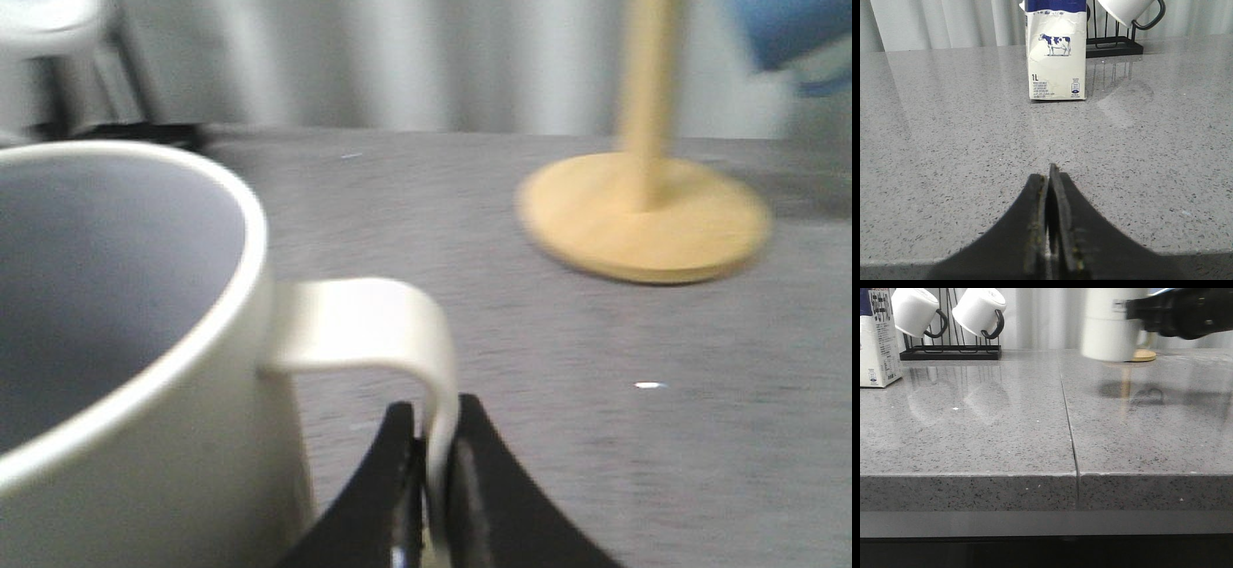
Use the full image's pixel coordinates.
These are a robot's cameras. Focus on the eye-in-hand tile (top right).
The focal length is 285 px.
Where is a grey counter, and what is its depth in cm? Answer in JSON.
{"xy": [948, 146], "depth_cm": 29.9}
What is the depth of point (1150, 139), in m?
0.285
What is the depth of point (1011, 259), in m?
0.060
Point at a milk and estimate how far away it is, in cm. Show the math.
Pixel: (1057, 55)
Edges: (1026, 50), (1085, 50)
Span in pixels = 1085 - 1026 = 59 px
True span ≈ 7.3 cm
Depth = focal length * true span / span in pixels = 285 * 7.3 / 59 = 35.3 cm
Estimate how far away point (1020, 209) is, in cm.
8.5
